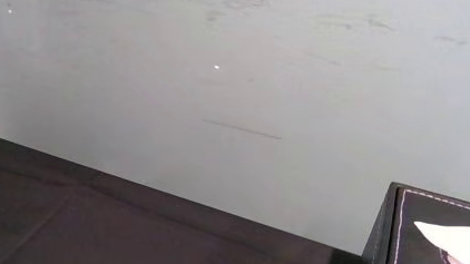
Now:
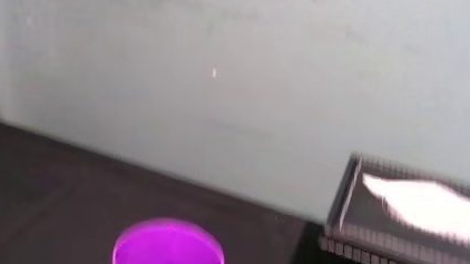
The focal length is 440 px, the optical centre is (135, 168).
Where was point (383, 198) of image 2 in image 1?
[441, 250]
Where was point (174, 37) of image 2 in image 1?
[170, 27]
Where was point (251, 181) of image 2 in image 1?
[258, 184]
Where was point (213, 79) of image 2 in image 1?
[215, 74]
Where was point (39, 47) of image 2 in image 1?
[22, 40]
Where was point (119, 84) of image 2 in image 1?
[111, 80]
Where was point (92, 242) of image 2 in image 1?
out of view
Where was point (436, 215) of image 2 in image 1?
out of view
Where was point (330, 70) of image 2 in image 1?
[349, 63]
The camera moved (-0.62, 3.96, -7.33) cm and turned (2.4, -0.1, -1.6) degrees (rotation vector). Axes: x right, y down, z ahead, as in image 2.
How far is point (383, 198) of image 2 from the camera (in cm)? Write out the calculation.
Match in image 1: (441, 250)
Lens distortion: small
Without the rotation = (441, 250) rotated by (-2.4, 0.1, 1.6) degrees = (442, 278)
Shift in y = 278 − 198 = 80 px
Pixels from centre = 278 − 168 = 110 px
Depth = (focal length × move down − pixels from centre × move ahead) / shift = (440 × 3.96 − 110 × (-7.33)) / 80 = (1742.4 − (-806.3)) / 80 = 2548.7 / 80 = 31.9 cm
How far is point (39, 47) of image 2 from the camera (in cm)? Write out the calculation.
Match in image 1: (22, 40)
Lens distortion: small
Without the rotation = (22, 40) rotated by (-2.4, 0.1, 1.6) degrees = (27, 57)
Shift in x = 27 − 39 = -12 px
Pixels from centre = 27 − 135 = -108 px
Depth = (focal length × move right − pixels from centre × move ahead) / shift = (440 × (-0.62) − (-108) × (-7.33)) / (-12) = (-272.8 − 791.64) / (-12) = -1064.44 / (-12) = 88.7 cm
